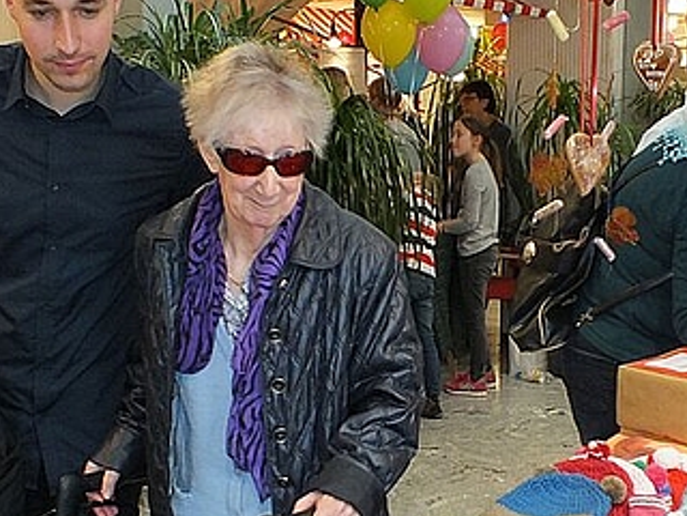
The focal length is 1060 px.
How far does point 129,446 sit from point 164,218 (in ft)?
1.30

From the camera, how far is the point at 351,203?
4705mm

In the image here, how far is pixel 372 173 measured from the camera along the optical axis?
474 centimetres

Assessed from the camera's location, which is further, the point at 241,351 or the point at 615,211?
the point at 615,211

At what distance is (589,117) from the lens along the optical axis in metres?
3.10

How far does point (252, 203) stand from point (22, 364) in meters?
0.57

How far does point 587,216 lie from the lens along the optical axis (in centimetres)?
261

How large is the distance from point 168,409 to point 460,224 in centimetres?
453

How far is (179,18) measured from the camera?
173 inches

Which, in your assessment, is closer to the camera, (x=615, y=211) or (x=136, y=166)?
(x=136, y=166)

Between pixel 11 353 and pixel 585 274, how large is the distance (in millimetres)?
1316

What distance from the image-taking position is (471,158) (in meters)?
5.99

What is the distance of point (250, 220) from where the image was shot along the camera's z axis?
5.41ft

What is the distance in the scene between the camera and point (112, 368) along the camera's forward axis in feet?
6.39

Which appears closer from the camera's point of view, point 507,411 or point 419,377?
point 419,377

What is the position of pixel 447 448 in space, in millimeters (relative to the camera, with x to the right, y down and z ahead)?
(507, 916, 5094)

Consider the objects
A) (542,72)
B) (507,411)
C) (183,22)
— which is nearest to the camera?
(183,22)

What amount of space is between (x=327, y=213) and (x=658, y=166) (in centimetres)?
95

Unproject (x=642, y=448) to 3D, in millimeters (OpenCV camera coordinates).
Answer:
(564, 357, 1963)

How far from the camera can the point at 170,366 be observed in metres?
1.69

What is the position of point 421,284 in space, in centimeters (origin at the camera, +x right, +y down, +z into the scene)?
(38, 13, 504)

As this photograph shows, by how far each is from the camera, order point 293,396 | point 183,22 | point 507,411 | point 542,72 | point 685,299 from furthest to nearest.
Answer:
point 542,72, point 507,411, point 183,22, point 685,299, point 293,396

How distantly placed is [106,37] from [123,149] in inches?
7.8
